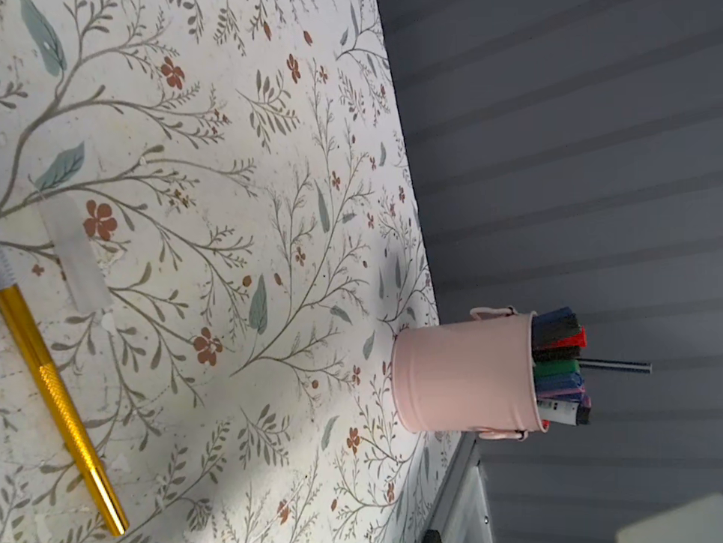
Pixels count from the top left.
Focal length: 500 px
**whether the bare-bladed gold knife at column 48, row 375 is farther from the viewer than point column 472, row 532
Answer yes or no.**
No

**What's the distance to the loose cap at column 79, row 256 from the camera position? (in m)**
It's 0.177 m away.

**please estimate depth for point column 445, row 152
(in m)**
I'd say 0.610 m.

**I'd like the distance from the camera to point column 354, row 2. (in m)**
I'd say 0.486 m.

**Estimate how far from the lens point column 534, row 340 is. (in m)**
0.410 m from the camera.

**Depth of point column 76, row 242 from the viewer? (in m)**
Somewhere near 0.178 m.

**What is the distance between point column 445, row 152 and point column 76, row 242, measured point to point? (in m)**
It comes to 0.488 m.

